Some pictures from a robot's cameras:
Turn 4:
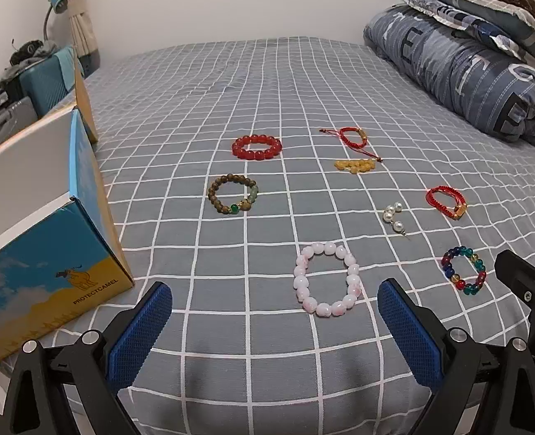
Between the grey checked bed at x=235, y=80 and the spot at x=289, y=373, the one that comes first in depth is the spot at x=289, y=373.
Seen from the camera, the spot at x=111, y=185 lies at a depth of 320mm.
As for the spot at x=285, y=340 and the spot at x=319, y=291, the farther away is the spot at x=319, y=291.
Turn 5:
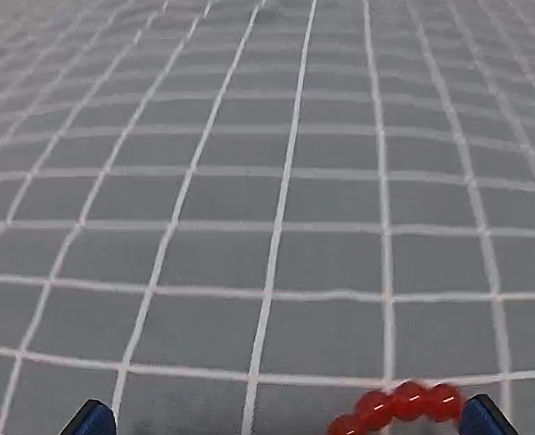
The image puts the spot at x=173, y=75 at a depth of 298mm.
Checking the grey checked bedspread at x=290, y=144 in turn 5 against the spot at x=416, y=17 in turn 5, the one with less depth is the grey checked bedspread at x=290, y=144 in turn 5.
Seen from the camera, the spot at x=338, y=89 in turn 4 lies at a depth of 633mm.
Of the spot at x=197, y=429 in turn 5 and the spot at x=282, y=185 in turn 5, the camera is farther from the spot at x=282, y=185 in turn 5.
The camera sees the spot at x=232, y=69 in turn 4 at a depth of 795mm.
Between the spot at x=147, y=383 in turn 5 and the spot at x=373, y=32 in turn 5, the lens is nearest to the spot at x=147, y=383 in turn 5.
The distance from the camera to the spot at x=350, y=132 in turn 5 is 244mm.
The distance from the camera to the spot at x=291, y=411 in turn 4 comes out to 137mm.
